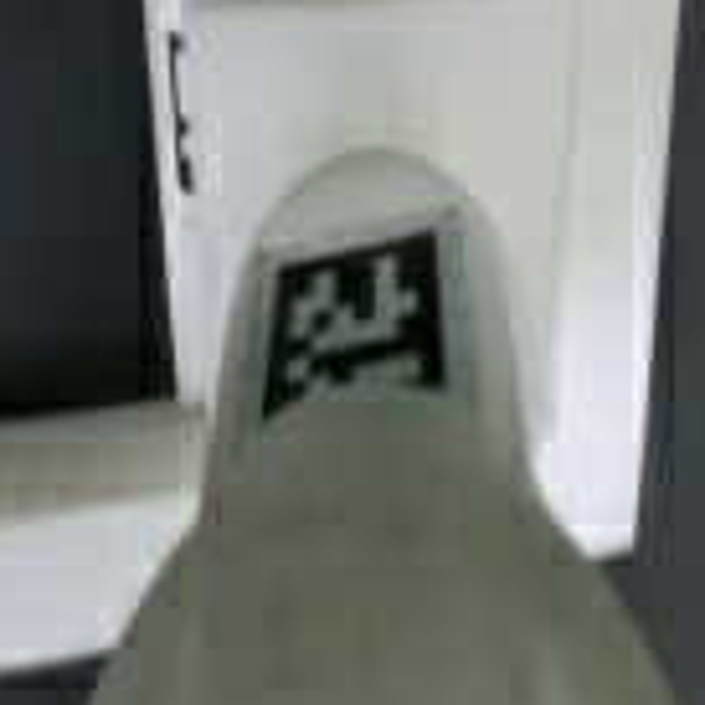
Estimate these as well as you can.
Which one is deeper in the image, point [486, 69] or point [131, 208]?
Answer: point [131, 208]
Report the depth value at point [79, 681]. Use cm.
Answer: 21.5 cm
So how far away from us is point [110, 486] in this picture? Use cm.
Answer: 17.8 cm
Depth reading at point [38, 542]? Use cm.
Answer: 17.1 cm
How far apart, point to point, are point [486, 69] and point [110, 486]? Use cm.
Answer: 9.8 cm
